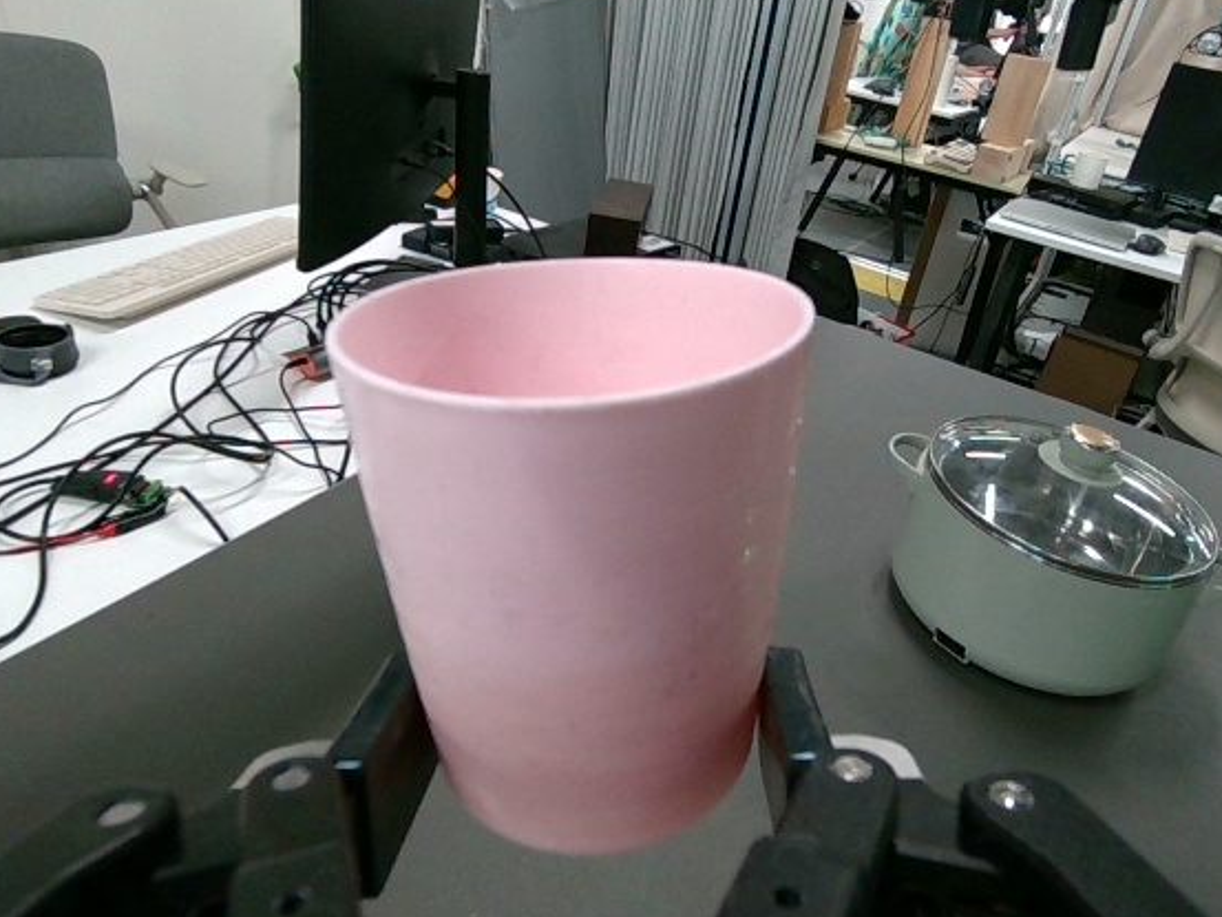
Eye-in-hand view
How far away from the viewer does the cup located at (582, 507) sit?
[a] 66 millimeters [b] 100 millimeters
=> [b] 100 millimeters
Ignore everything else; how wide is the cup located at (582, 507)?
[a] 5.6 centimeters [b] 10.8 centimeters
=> [a] 5.6 centimeters
